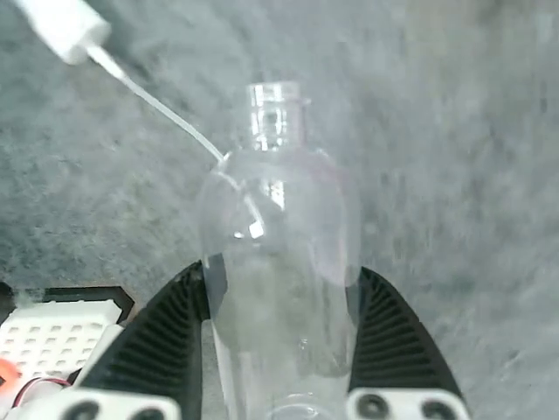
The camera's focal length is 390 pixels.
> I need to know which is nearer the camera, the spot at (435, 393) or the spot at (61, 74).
spot at (435, 393)
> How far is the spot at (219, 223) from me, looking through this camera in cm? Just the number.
20.3
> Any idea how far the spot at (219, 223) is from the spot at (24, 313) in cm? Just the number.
11.4
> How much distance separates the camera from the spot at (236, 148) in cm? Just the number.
19.1
